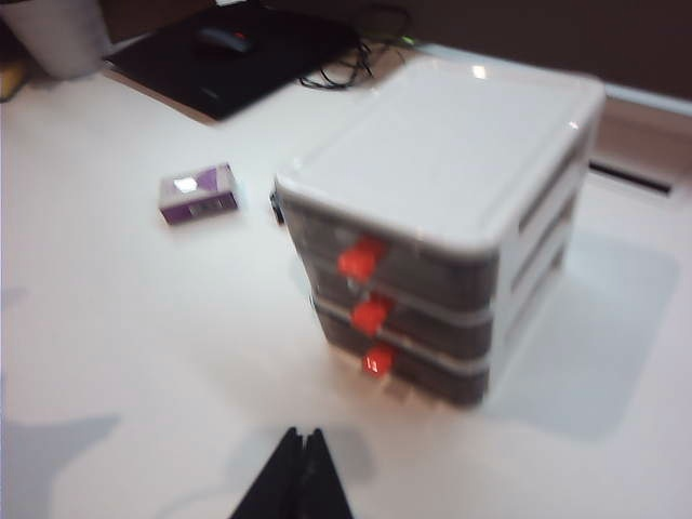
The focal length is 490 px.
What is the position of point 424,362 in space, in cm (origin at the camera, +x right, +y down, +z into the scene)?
(4.5, 6.5, 30.5)

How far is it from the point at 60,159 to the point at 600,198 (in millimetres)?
644

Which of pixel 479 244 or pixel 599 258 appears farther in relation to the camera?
pixel 599 258

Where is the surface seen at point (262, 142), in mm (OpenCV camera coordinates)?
(-111, -143, 609)

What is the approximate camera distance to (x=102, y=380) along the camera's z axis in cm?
37.9

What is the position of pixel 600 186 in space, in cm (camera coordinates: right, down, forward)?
(23.1, -6.6, 46.0)

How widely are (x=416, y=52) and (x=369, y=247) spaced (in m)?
0.572

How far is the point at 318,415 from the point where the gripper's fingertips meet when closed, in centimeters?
24.6

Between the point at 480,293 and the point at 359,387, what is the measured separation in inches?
5.55

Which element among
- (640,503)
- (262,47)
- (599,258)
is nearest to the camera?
(640,503)

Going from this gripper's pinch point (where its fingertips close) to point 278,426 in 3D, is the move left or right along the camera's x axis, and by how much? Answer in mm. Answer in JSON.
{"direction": "left", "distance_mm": 41}

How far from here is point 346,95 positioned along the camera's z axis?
66.6 centimetres

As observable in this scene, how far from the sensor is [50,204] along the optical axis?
1.871ft

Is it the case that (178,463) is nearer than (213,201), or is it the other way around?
(178,463)

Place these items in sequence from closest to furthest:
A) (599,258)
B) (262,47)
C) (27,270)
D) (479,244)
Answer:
(479,244), (599,258), (27,270), (262,47)

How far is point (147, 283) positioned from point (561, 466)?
1.194 feet

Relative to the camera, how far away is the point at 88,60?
2.734 ft

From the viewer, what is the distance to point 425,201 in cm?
23.5

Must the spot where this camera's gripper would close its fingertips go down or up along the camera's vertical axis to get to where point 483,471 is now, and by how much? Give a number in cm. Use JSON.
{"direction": "down", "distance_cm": 8.9}

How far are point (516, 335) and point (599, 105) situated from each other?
15.3 centimetres

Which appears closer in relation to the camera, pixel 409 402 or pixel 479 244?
pixel 479 244

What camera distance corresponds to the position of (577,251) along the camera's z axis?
406 millimetres

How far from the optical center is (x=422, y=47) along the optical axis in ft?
2.380

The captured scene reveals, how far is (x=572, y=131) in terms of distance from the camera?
0.260 m

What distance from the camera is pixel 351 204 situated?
0.243 m

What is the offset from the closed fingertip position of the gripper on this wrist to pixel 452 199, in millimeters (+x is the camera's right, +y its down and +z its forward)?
(56, -65, 137)

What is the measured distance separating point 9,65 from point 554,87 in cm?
95.4
